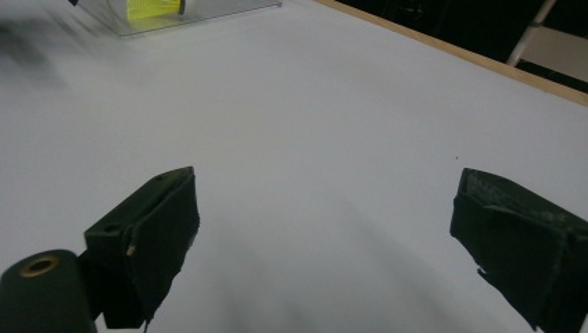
which farther the point at (x=144, y=280) or the point at (x=537, y=114) = the point at (x=537, y=114)
nearest to cam (the point at (x=474, y=107)|the point at (x=193, y=144)) = the point at (x=193, y=144)
distance camera to the point at (x=493, y=314) = 149 millimetres
the point at (x=486, y=96) depth estimate = 308 millimetres
measured distance the point at (x=537, y=114) to the point at (x=178, y=179) = 344 millimetres
